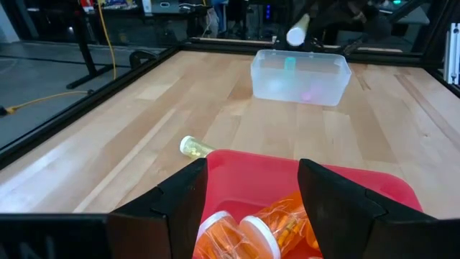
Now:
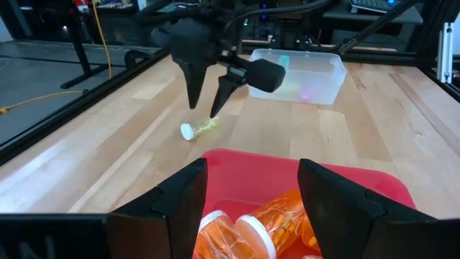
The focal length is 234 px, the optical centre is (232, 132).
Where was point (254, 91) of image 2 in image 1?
[258, 91]
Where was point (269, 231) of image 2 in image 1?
[273, 232]
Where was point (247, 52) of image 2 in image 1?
[251, 52]
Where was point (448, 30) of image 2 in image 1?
[455, 31]
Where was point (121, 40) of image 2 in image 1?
[125, 41]
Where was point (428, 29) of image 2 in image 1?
[434, 30]
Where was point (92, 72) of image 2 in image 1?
[97, 72]
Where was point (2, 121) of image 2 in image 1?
[10, 120]
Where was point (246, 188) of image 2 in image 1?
[251, 189]
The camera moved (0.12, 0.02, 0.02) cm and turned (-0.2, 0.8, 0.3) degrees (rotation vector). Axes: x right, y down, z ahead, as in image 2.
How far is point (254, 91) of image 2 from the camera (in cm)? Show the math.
Same point in image 1: (258, 91)
Lens distortion: small
Corrected for the turn = (258, 91) rotated by (0.2, -0.8, -0.3) degrees = (254, 90)
Shift in y = 90 - 91 = -1 px, too small to triangulate
Estimated depth ≈ 47.3 cm
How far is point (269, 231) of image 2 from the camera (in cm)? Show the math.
Same point in image 1: (273, 232)
Lens distortion: small
Corrected for the turn = (273, 232) rotated by (0.2, -0.8, -0.3) degrees = (270, 231)
Shift in x = 270 - 269 = 1 px, too small to triangulate
Estimated depth ≈ 18.9 cm
